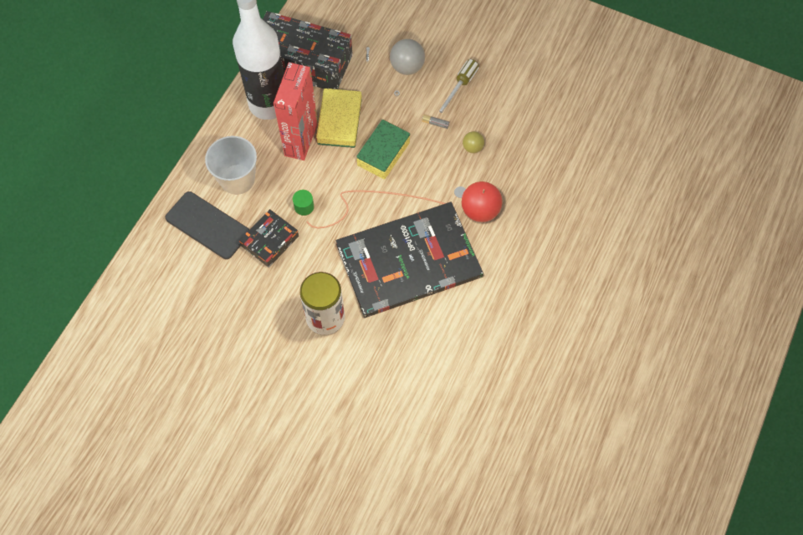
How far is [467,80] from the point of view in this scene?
1.779 m

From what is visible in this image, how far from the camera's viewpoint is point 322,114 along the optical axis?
1.737 metres

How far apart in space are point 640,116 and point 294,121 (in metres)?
0.649

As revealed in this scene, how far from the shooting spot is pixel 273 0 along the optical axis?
270.7 centimetres

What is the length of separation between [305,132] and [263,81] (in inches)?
4.49

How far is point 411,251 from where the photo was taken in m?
1.636

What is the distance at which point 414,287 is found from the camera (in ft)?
5.278

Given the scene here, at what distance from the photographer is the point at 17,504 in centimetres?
147.4

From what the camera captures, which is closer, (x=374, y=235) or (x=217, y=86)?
(x=374, y=235)

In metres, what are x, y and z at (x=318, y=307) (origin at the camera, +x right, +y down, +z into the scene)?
(-0.130, 0.062, 1.480)

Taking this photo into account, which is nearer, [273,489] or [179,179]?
[273,489]

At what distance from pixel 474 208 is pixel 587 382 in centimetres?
35.0

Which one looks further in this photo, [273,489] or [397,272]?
[397,272]

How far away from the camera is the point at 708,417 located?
5.042 feet

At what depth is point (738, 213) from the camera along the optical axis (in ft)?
5.540

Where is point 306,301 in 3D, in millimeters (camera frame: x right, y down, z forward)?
(-149, 53, 1484)

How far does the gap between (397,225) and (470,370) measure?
0.943ft
